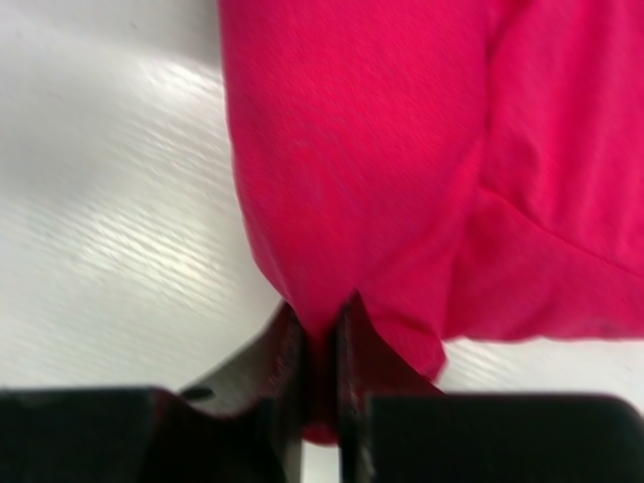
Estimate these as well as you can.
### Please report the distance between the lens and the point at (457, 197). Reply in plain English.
The z-distance from the camera to the point at (457, 197) is 15.8 centimetres.

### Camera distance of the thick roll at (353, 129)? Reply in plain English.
The thick roll at (353, 129) lies at roughly 14.0 centimetres from the camera.

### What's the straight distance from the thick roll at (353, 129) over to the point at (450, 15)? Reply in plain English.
Measured in 3D, the distance from the thick roll at (353, 129) to the point at (450, 15) is 4.8 centimetres.

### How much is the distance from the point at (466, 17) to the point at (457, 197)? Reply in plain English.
The Euclidean distance from the point at (466, 17) to the point at (457, 197) measures 5.7 centimetres.

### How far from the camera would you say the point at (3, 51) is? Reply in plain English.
The point at (3, 51) lies at roughly 16.7 centimetres from the camera.

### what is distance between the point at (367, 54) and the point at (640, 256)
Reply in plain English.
The direct distance between the point at (367, 54) and the point at (640, 256) works out to 12.4 centimetres.

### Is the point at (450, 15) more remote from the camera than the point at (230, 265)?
no

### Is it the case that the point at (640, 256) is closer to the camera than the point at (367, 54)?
no

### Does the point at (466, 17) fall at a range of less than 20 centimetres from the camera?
yes

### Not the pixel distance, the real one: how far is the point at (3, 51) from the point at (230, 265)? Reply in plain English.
Between the point at (3, 51) and the point at (230, 265), the distance is 10.6 centimetres.

